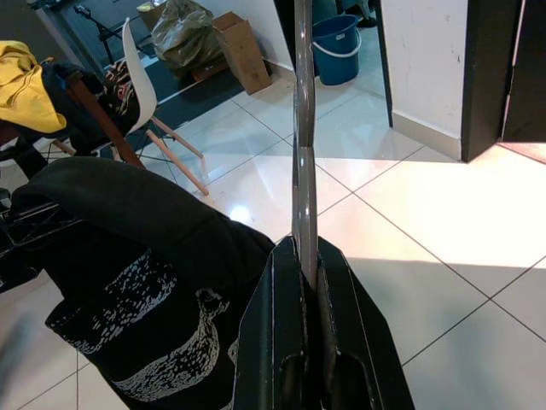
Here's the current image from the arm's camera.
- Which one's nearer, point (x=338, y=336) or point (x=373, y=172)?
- It's point (x=338, y=336).
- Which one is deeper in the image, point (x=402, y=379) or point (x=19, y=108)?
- Point (x=19, y=108), it's more distant.
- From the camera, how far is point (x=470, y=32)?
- Somewhere near 0.953 m.
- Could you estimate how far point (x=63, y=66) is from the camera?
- 1.144 m from the camera.
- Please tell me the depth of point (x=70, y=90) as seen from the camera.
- Approximately 1.133 m.
